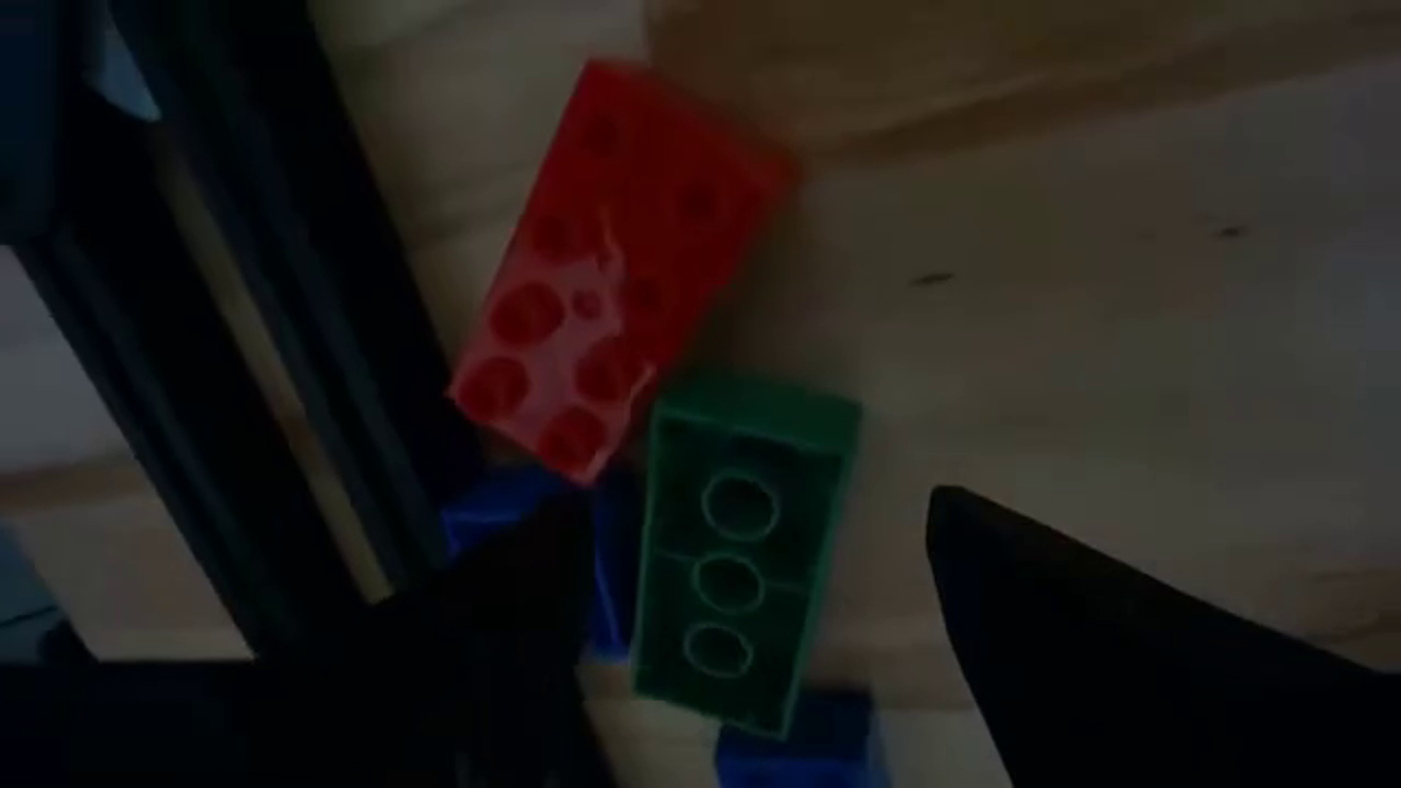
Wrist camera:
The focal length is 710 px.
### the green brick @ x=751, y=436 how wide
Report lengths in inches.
1.2 in

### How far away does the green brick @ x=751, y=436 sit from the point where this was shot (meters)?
0.114 m

